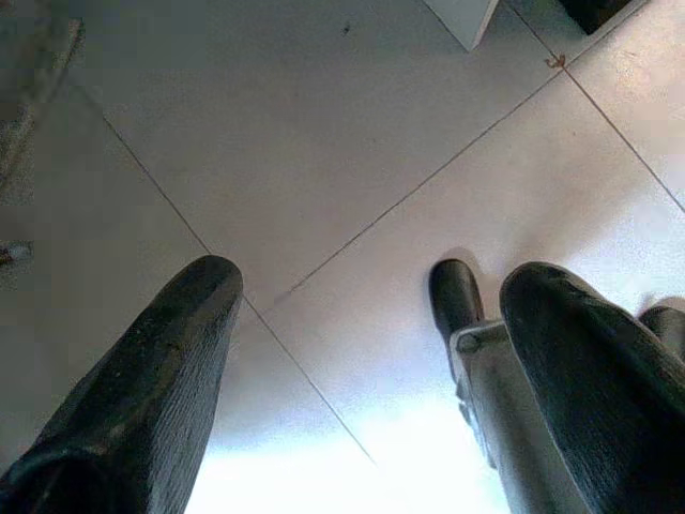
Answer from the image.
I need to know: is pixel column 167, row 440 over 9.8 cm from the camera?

no

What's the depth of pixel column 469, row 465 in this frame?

Roughly 62.6 cm.

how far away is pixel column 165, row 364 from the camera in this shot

6.5 cm from the camera.

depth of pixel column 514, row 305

The camera is 10.0 cm from pixel column 514, row 305.

